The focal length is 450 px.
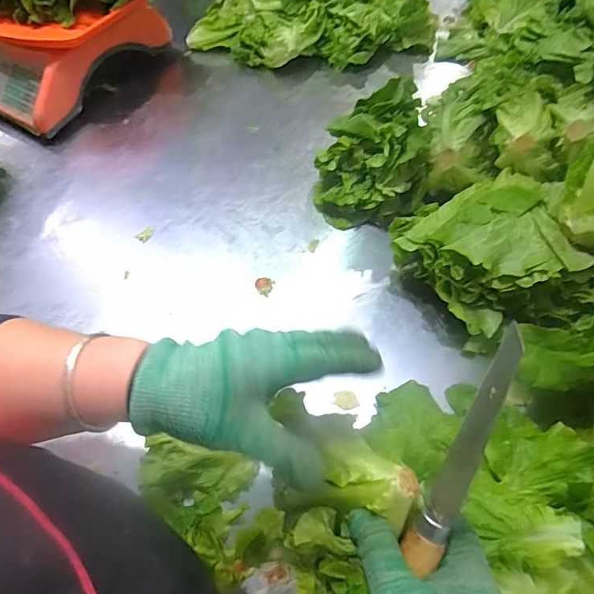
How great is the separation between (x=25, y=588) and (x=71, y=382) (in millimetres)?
113

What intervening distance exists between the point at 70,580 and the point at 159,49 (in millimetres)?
846

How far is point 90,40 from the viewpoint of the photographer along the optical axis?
678 millimetres

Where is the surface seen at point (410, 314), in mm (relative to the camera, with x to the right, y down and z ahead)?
(129, 20, 517)

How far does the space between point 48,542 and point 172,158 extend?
590 millimetres

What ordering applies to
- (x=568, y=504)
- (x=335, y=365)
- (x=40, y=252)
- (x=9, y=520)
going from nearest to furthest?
(x=9, y=520), (x=335, y=365), (x=568, y=504), (x=40, y=252)

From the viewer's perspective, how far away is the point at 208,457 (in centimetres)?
41.7

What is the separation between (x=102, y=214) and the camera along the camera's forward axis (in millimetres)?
624

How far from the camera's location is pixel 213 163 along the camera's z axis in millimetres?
669

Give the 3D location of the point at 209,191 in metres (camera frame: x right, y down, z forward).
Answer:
(-0.123, -0.147, 0.636)

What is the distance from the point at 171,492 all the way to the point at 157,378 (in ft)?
0.68

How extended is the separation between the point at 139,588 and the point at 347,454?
13.8cm

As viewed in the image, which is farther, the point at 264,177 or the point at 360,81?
the point at 360,81

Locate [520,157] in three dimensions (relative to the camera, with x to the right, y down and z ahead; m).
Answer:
(0.241, -0.150, 0.499)

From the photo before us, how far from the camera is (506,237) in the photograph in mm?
445

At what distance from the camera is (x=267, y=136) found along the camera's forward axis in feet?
2.29

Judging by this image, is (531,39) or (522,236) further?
(531,39)

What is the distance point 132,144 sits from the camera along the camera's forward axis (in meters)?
0.71

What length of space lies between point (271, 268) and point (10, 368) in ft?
1.10

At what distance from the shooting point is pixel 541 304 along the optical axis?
0.46m

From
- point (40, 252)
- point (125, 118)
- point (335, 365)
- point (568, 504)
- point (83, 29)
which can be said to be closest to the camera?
point (335, 365)

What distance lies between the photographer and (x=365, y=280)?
0.55 m

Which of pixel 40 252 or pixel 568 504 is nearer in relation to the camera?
pixel 568 504
